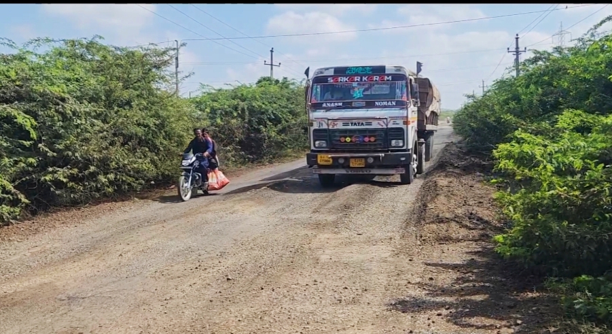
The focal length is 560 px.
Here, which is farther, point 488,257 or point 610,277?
point 488,257

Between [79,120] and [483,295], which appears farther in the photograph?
[79,120]

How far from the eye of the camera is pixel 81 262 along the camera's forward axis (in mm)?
6844

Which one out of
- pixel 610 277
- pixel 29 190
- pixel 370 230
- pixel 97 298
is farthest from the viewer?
pixel 29 190

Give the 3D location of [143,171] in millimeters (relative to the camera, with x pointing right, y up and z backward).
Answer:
(-3382, -85, -11625)

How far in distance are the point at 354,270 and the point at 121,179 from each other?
21.4 ft

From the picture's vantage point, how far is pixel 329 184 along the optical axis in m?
13.2

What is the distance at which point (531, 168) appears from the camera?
596cm

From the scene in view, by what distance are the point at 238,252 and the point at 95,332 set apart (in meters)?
2.63

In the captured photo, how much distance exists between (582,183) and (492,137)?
10719 millimetres

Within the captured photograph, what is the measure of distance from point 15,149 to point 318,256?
18.9 feet

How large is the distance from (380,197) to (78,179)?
18.8 ft

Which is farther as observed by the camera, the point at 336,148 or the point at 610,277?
the point at 336,148

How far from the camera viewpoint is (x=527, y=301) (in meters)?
4.88

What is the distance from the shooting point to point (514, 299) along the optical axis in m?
4.95

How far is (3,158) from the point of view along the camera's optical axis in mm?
8914

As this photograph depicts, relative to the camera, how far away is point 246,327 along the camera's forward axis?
4.57 meters

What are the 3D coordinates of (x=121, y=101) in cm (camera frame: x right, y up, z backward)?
(-388, 138, -1171)

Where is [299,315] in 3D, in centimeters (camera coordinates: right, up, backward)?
(-5, -128, -479)

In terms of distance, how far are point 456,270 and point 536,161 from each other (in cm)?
141

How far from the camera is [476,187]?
37.2 feet

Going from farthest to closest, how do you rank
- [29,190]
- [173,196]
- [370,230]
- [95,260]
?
[173,196] > [29,190] > [370,230] > [95,260]

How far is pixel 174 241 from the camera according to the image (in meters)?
7.76
